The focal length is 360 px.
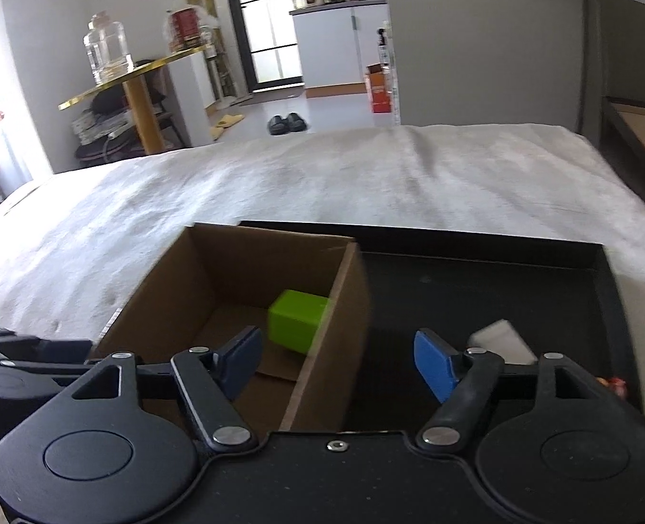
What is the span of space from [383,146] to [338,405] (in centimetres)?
50.2

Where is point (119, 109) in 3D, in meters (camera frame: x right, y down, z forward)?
(-1.001, -0.730, 1.415)

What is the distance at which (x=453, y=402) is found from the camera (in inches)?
2.65

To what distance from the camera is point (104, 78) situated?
0.742m

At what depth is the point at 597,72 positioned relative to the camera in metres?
1.002

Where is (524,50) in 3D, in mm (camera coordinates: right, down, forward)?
(851, -891, 1132)

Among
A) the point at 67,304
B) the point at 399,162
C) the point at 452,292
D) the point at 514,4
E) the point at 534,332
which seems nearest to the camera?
the point at 534,332

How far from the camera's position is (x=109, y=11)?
1.242 metres

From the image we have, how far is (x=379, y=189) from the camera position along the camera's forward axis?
1.637 ft

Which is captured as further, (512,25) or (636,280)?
(512,25)

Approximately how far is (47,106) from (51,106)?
0.073ft

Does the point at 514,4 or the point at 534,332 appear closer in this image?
the point at 534,332

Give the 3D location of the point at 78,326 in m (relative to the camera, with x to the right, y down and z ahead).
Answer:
(-0.303, 0.083, 0.359)

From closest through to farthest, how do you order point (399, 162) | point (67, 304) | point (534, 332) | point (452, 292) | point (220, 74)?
point (534, 332) → point (452, 292) → point (67, 304) → point (399, 162) → point (220, 74)

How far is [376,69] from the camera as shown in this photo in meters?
1.954

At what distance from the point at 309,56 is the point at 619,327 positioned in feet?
9.044

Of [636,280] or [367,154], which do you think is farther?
[367,154]

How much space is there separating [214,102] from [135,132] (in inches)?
70.62

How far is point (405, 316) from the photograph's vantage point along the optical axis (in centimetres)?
30.4

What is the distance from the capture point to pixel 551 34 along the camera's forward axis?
3.400ft

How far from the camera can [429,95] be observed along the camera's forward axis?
4.533 feet

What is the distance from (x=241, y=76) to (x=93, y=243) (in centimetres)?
301.5

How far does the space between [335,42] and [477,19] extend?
1452 millimetres
